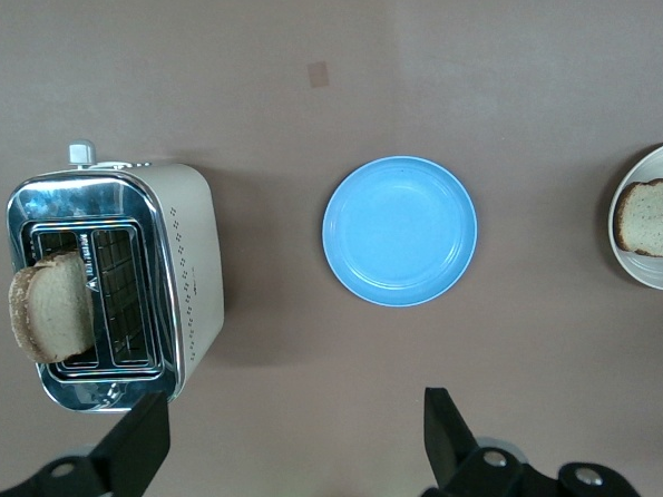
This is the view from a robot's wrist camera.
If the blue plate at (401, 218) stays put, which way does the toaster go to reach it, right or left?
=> Right.
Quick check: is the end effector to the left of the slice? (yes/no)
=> No.
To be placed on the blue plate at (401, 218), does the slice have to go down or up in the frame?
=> Up.
